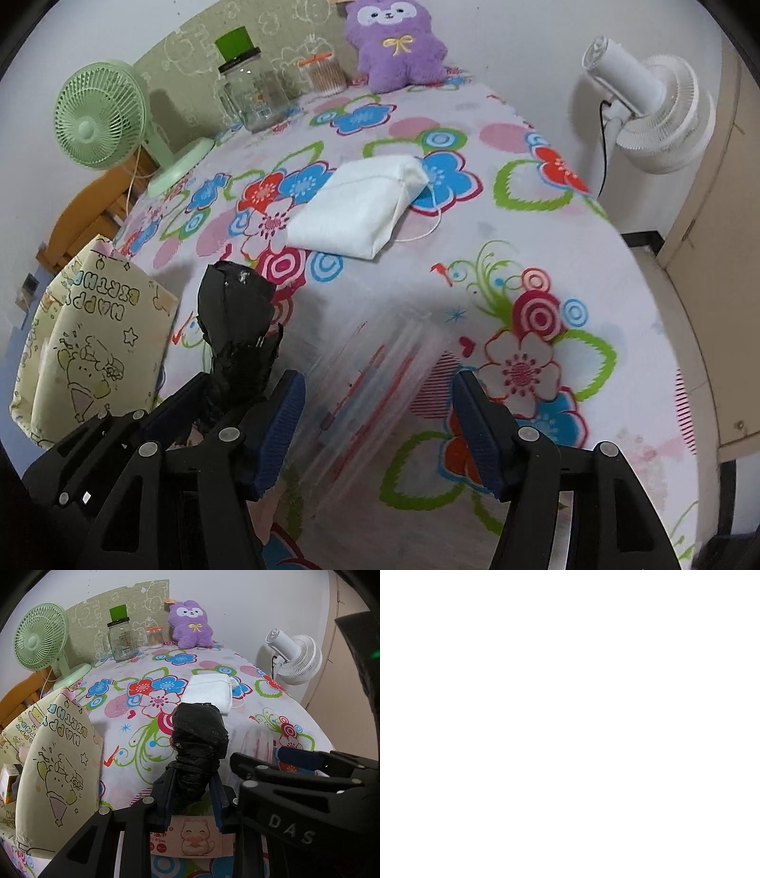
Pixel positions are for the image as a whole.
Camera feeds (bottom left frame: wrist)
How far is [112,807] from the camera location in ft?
0.402

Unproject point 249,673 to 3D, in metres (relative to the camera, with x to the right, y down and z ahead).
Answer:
(0.132, -0.141, 0.291)

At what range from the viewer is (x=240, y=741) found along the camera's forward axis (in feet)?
0.563

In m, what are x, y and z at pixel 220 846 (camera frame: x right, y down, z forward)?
(0.024, 0.091, 0.094)

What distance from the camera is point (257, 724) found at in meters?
0.189

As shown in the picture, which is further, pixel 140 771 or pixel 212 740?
pixel 140 771

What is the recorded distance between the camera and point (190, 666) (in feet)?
1.021

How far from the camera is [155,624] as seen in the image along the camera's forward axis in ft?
1.401

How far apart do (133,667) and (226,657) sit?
0.832 ft

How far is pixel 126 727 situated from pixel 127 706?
50 mm

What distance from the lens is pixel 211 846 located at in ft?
0.307

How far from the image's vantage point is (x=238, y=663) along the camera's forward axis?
0.326m

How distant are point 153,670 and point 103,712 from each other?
15.8 cm

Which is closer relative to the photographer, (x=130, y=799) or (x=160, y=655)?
(x=130, y=799)

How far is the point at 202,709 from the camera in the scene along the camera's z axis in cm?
11.6

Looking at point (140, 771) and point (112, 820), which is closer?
point (112, 820)

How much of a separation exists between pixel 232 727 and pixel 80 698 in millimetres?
334
